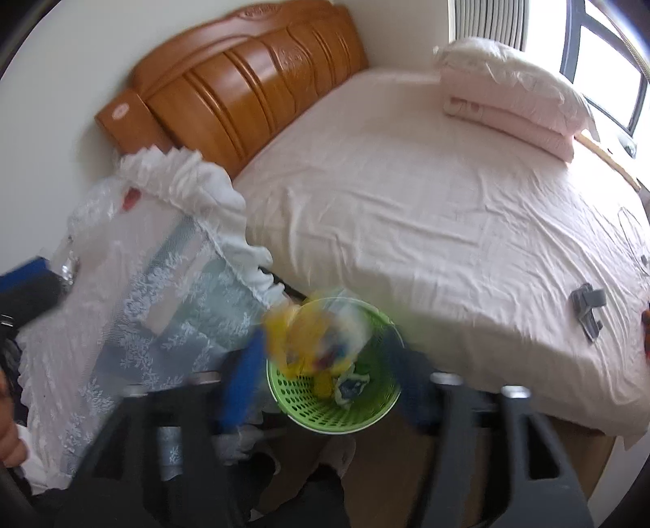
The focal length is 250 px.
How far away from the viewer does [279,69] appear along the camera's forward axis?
0.759m

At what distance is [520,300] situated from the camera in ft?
1.420

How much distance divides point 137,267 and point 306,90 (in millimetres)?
1046

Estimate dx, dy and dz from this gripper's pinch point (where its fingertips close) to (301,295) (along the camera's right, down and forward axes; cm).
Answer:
(-5.9, 3.4, 50.6)

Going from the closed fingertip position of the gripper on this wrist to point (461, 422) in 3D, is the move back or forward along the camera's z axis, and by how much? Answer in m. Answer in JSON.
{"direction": "back", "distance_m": 0.074}

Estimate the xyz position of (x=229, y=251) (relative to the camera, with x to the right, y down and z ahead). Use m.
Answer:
(-0.144, -0.025, 0.362)

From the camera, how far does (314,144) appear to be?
82.1cm

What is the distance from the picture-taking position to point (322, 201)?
0.673 metres

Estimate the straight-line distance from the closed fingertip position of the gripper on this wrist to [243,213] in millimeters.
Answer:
274

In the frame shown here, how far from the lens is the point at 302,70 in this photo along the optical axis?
847mm

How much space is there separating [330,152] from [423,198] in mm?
357

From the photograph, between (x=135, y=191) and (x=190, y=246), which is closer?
(x=190, y=246)

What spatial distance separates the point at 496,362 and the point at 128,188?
2.904 feet

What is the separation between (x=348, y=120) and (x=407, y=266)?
685 millimetres

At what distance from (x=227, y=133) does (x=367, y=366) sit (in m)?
0.841

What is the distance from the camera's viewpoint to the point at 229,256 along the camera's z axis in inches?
14.41

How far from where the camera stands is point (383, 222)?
60.5cm

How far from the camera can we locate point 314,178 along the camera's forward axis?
0.727 metres

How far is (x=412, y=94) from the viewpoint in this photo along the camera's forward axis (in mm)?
941

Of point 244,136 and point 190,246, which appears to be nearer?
point 190,246

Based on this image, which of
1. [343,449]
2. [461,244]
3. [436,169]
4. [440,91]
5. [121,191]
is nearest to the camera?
[121,191]

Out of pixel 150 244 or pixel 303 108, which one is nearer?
pixel 150 244

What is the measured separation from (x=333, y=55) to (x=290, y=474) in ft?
6.365

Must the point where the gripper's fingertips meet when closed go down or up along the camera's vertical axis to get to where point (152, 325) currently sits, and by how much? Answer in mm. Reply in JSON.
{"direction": "down", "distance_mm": 42}

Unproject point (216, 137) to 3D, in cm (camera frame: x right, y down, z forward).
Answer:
(-35.1, -42.5, 68.3)

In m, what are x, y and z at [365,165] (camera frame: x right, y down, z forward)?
(0.127, -0.316, 0.725)

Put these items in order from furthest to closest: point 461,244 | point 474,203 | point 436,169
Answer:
point 436,169, point 474,203, point 461,244
